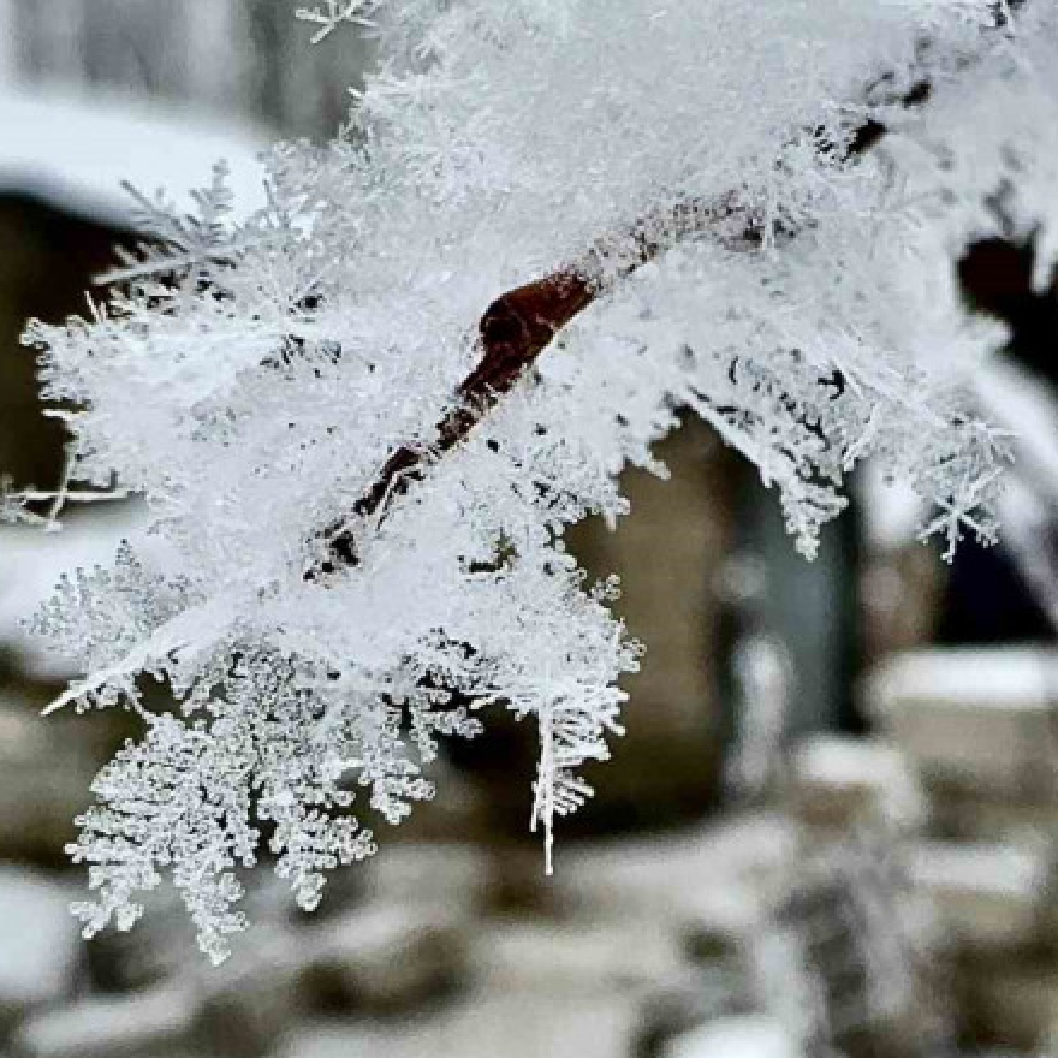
> Measure the brown stem at (472, 397) to point (816, 328), straight line. Measure in centimeters.
3.1 cm.
> What's the range from the camera to the brown stem at (472, 397) (centimeters)?
14.8 cm.
> Give the depth of point (222, 510) relative to the camera. Measure in centimeters.
14.7 cm.
